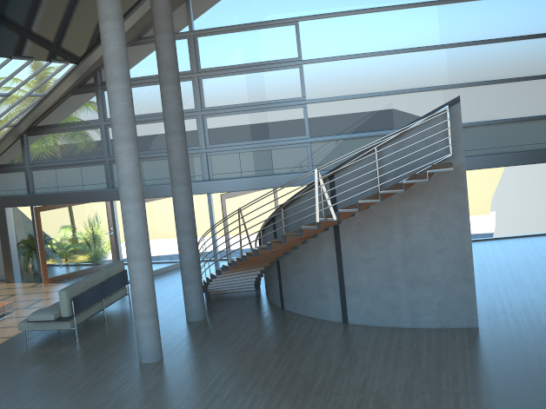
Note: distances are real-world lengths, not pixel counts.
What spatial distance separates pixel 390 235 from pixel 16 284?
11.3 meters

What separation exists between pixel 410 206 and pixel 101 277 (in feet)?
20.9

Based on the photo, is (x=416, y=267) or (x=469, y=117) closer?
(x=416, y=267)

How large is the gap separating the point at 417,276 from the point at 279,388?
3255mm

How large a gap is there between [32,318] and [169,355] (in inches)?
117

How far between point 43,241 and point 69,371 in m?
7.83

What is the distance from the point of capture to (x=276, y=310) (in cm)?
1452

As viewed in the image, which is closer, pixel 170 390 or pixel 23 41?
pixel 170 390

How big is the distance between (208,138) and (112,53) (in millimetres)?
6541

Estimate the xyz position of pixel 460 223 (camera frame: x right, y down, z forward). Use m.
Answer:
(2.91, 0.29, 12.08)

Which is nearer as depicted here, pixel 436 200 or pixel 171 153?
pixel 436 200

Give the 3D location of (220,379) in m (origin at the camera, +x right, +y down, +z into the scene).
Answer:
(-0.75, 2.48, 11.01)

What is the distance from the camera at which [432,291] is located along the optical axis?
12342 mm

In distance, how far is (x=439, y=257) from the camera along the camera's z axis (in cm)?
1224

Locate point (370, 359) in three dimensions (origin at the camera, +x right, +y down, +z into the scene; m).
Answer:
(1.41, 2.23, 11.26)

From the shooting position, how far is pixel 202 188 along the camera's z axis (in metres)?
17.9

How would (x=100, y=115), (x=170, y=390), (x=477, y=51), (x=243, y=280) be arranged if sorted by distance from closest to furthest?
(x=170, y=390), (x=243, y=280), (x=477, y=51), (x=100, y=115)

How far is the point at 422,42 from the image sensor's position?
17111 mm

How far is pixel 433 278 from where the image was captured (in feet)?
40.4

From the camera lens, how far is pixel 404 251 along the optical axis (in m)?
12.4

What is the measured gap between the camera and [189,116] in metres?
18.0

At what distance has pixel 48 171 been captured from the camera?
1935 centimetres

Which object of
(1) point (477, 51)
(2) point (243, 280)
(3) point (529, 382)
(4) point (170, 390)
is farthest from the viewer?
(1) point (477, 51)
